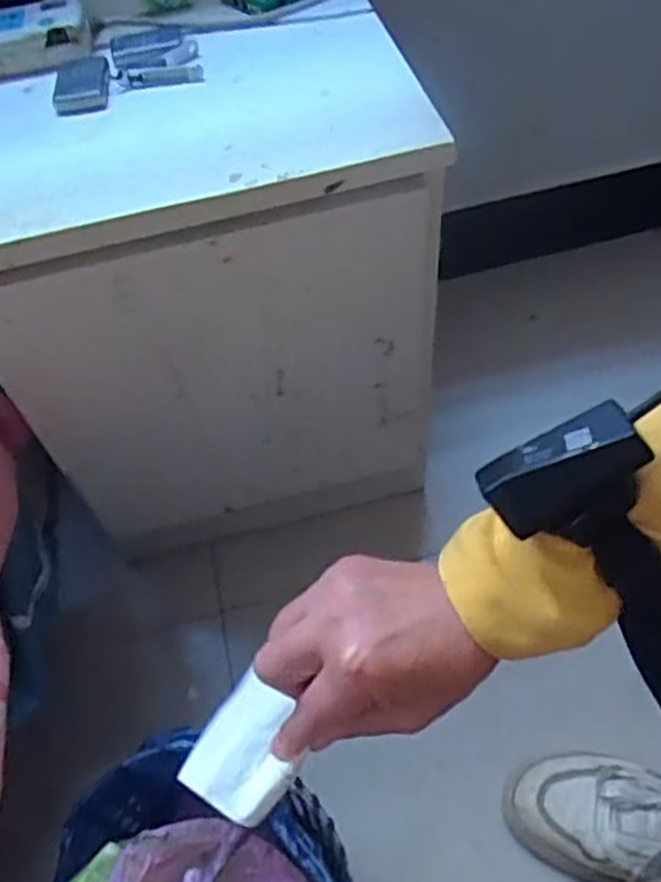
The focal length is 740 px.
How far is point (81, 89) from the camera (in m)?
0.54
